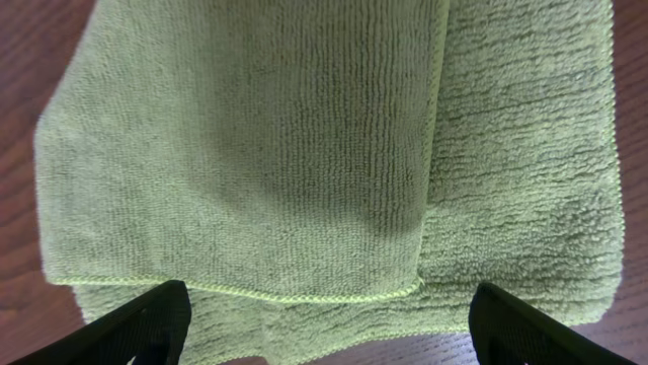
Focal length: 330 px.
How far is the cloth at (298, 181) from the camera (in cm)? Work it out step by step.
Physical size ≈ 22.2 cm
Endpoints: (36, 181), (618, 181)
Size in pixels = 618 - 36 = 582 px
Distance = focal length * physical size / size in pixels = 330 * 22.2 / 582 = 12.6 cm
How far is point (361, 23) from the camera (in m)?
0.098
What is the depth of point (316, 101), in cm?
10.5
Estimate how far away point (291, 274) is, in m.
0.121
